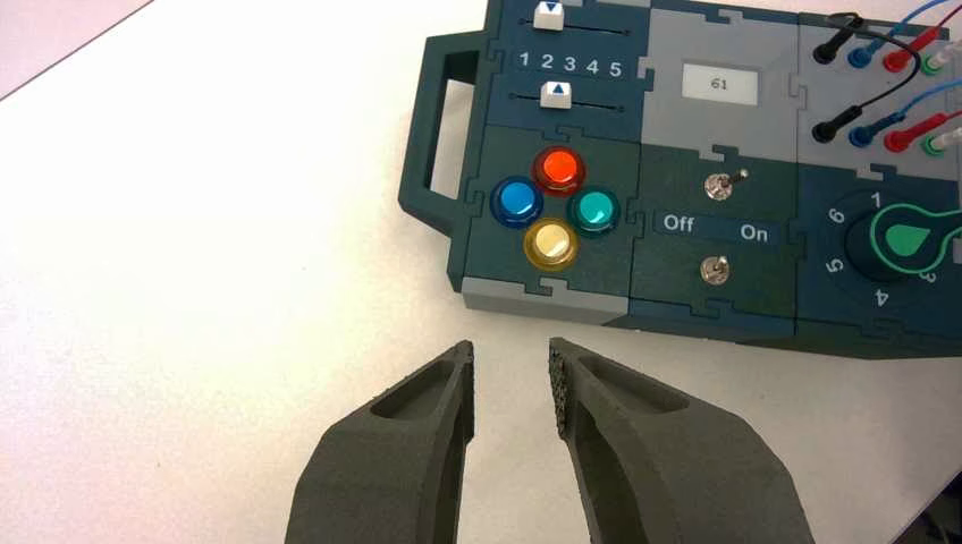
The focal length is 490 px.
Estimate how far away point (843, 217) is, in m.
0.304
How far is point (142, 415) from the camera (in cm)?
36.7
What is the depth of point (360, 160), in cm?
39.9
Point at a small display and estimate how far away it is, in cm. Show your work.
Pixel: (722, 85)
Edge pixels: (682, 80), (758, 88)
Apparent size = sqrt((758 - 682)^2 + (88 - 80)^2) = 76 px
True size ≈ 5.0 cm
Distance from the camera = focal length * true size / apparent size = 490 * 5.0 / 76 = 32.2 cm
